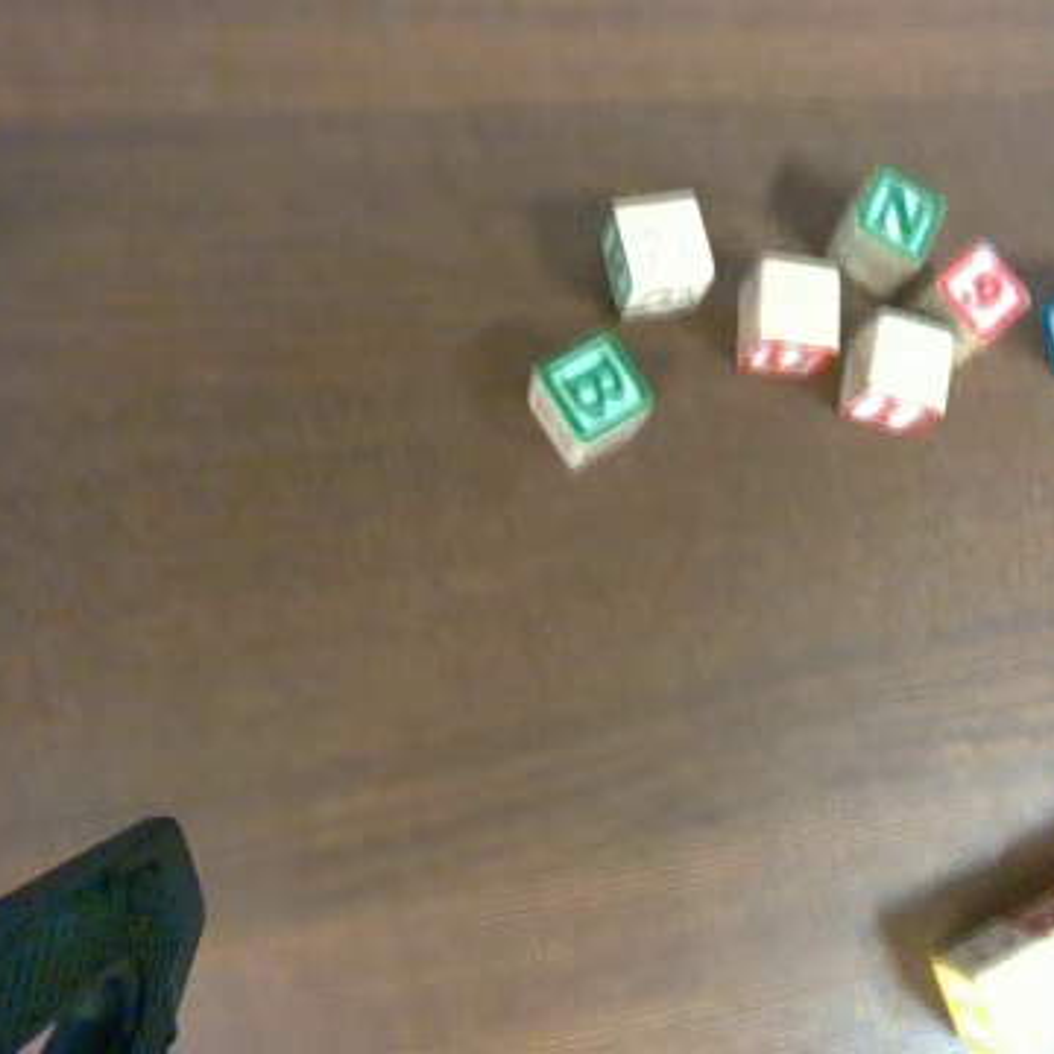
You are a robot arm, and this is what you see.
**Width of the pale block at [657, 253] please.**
3.6 cm

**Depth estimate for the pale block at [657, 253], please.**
33.0 cm

